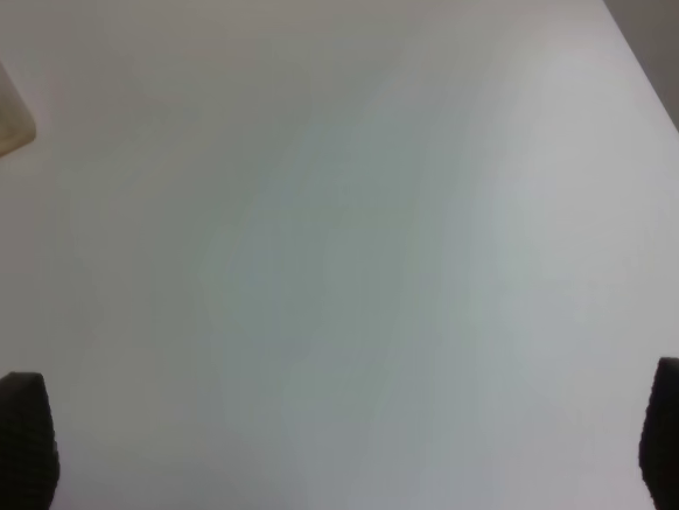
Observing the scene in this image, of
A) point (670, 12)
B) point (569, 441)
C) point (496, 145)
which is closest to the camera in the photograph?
point (569, 441)

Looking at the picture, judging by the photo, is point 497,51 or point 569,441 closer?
point 569,441

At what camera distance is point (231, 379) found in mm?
402

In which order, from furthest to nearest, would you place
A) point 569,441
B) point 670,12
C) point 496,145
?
point 670,12
point 496,145
point 569,441

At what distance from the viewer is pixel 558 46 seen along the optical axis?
1.998 ft

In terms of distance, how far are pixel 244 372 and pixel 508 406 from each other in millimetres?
150

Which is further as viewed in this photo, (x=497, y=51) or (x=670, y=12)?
(x=670, y=12)

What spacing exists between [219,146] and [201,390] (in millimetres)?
196

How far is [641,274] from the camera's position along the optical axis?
462 mm

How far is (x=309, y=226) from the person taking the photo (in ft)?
1.556

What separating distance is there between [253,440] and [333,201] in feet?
0.588

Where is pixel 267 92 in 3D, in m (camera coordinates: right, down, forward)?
(-0.056, -0.127, 0.557)

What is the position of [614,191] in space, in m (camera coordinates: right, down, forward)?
(0.194, -0.044, 0.507)

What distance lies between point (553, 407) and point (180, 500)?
0.208m

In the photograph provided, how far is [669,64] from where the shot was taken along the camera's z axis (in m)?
0.850

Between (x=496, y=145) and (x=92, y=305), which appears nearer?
(x=92, y=305)

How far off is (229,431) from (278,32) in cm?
36.1

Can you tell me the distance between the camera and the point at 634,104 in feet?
1.854

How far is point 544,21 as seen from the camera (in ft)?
2.066

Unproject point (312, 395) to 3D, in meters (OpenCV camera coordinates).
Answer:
(-0.015, 0.079, 0.399)

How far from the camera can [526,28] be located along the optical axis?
623 mm

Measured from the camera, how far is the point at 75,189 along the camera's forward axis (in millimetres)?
483

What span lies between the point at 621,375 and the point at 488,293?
8.9 centimetres
